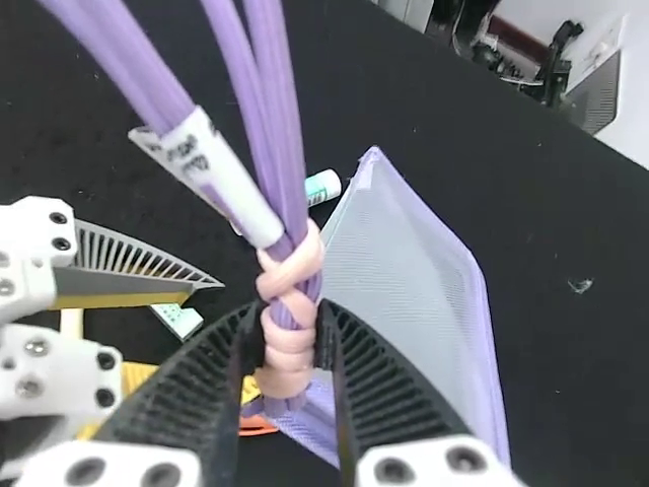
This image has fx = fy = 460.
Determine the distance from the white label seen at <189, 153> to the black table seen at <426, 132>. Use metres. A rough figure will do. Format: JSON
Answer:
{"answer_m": 0.32}
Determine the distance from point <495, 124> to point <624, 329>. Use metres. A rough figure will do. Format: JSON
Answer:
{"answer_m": 0.19}
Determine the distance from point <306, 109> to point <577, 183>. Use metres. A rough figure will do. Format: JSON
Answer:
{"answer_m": 0.24}
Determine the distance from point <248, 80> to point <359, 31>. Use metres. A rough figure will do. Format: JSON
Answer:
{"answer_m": 0.35}
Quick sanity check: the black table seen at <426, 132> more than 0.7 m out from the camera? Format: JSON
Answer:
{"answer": false}
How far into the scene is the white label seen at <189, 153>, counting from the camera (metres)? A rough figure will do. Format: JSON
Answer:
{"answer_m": 0.09}
